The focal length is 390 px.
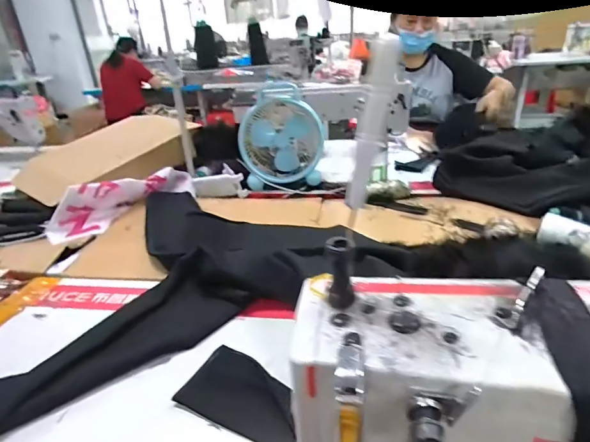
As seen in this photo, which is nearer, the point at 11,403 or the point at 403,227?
the point at 11,403

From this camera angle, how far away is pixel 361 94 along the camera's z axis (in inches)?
43.87

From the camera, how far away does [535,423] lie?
0.595ft

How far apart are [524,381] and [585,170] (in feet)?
2.76

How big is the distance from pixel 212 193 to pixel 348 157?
0.38 m

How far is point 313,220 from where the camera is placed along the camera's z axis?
848mm

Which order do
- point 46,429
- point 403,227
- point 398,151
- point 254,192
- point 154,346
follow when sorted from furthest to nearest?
point 398,151, point 254,192, point 403,227, point 154,346, point 46,429

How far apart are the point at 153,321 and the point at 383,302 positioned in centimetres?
43.3

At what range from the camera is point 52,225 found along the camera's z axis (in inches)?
32.25

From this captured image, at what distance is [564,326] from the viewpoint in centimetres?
20.4

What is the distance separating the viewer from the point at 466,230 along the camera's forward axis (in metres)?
0.77

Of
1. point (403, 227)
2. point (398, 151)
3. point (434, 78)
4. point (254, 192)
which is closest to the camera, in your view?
point (403, 227)

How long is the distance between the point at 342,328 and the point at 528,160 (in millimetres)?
991

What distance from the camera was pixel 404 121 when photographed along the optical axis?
1.13 meters

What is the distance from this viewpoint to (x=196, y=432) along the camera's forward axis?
1.394 feet

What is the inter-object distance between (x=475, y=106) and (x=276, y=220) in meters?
0.81

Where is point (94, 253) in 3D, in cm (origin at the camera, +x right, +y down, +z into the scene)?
(-42.4, 6.8, 82.2)

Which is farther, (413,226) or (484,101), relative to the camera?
(484,101)

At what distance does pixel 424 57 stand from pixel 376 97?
456mm

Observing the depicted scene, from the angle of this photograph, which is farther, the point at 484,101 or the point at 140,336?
the point at 484,101

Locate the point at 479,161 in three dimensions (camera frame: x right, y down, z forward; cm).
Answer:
(44.0, -14.1, 92.6)

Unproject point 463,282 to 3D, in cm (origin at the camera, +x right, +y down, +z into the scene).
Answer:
(10.8, 4.0, 25.0)

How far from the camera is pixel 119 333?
53.6 centimetres
